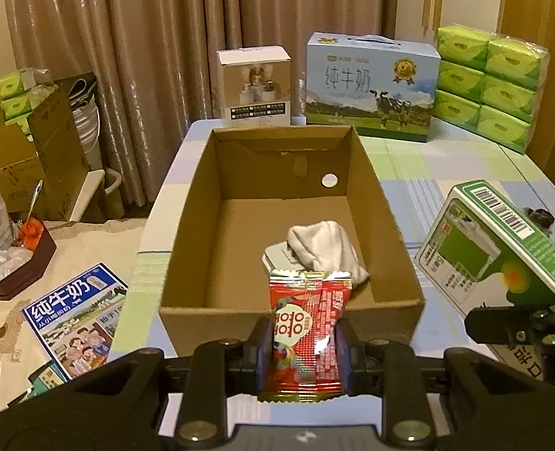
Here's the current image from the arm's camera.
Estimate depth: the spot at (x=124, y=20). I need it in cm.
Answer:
roughly 132.2 cm
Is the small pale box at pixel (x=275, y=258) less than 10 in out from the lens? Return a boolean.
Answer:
false
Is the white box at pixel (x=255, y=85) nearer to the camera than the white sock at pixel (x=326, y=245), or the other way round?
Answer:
the white sock
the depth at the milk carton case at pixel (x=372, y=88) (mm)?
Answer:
roughly 701 mm
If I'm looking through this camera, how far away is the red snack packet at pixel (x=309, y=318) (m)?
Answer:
roughly 0.154 m
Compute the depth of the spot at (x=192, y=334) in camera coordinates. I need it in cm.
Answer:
roughly 28.6 cm
